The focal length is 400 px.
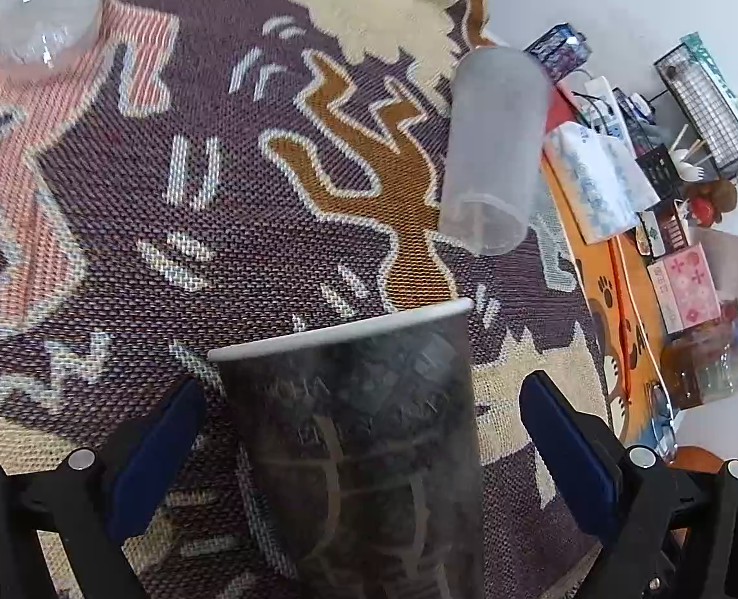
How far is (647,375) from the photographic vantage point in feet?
1.452

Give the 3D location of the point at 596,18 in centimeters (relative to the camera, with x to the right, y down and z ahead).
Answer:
(64.0, -75.4, 74.4)

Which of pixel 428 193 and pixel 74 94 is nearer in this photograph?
pixel 74 94

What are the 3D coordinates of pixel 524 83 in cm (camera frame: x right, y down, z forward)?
(11.9, -16.0, 24.9)

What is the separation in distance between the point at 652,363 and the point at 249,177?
1.892 feet

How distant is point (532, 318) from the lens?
28.4cm

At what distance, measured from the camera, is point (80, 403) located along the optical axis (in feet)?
0.370

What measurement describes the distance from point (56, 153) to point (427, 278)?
0.686 feet

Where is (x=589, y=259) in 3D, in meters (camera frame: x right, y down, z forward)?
(0.255, -0.042, 0.407)

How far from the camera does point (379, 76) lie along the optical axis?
268 millimetres

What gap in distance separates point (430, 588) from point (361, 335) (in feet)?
0.290

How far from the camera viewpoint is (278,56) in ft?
0.711

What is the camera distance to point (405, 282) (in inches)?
8.70

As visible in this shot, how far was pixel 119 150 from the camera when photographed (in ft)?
0.479

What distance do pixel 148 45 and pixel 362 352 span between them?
210 mm

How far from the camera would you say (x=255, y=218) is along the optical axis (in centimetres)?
17.6

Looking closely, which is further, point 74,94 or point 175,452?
point 74,94

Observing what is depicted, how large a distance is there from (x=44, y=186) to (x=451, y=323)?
0.554 ft

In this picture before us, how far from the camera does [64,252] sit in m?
0.122

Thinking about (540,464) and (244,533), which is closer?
(244,533)

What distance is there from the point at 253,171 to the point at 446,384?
0.142m

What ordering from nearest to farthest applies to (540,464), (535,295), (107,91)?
(107,91) < (540,464) < (535,295)

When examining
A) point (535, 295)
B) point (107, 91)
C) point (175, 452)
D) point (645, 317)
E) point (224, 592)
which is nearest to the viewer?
point (175, 452)
